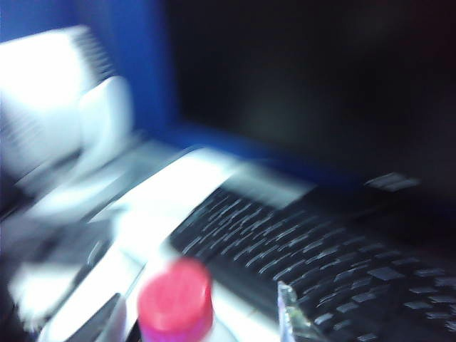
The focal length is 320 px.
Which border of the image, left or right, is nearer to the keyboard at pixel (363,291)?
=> Right.
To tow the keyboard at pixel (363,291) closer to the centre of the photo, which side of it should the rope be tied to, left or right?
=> Left.
